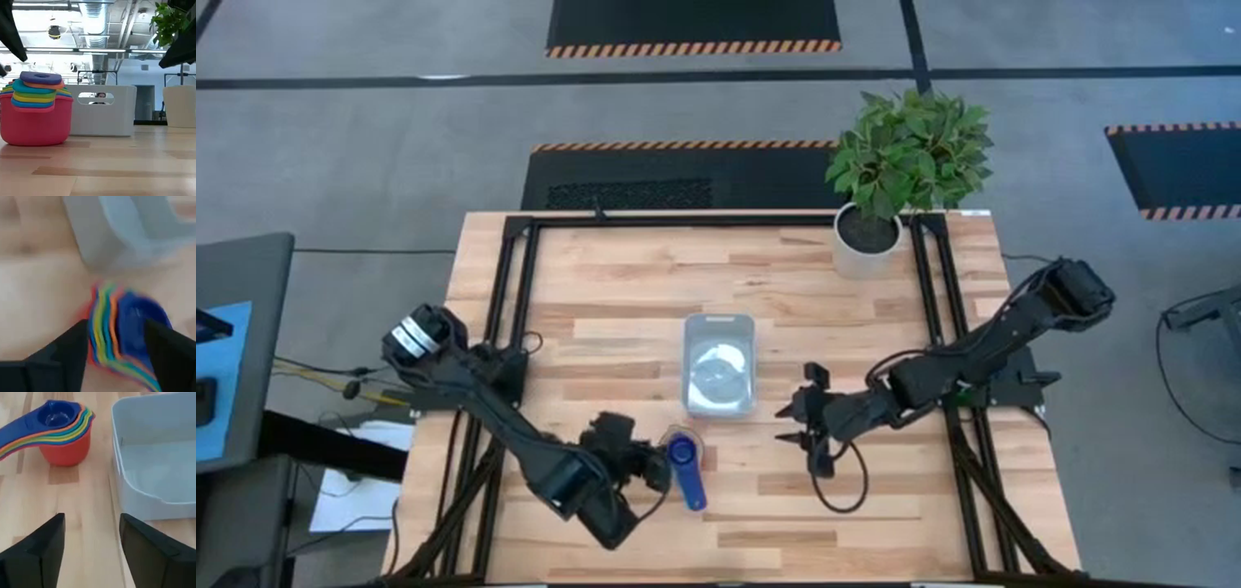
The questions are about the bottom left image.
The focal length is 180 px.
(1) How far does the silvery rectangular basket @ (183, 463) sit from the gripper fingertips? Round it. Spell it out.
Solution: twenty-two centimetres
